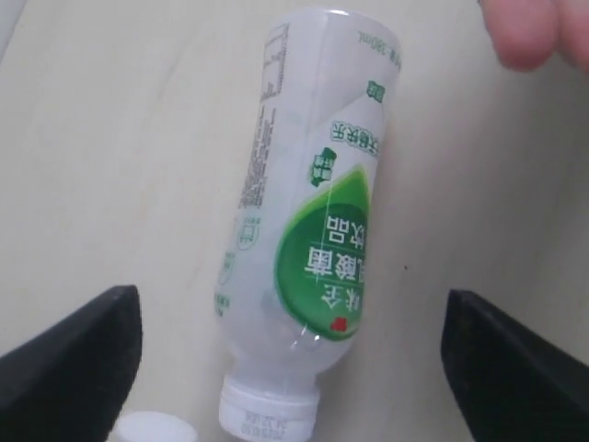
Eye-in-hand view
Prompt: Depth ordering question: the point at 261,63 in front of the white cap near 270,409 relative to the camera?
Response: No.

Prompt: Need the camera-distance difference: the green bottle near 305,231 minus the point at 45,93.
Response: Around -0.139 metres.

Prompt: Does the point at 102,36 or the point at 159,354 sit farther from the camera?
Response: The point at 102,36.

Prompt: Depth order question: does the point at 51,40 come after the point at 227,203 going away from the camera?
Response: Yes.

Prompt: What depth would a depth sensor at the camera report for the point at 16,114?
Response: Around 0.317 metres.

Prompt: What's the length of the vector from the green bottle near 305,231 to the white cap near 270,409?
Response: Around 0.068 metres.

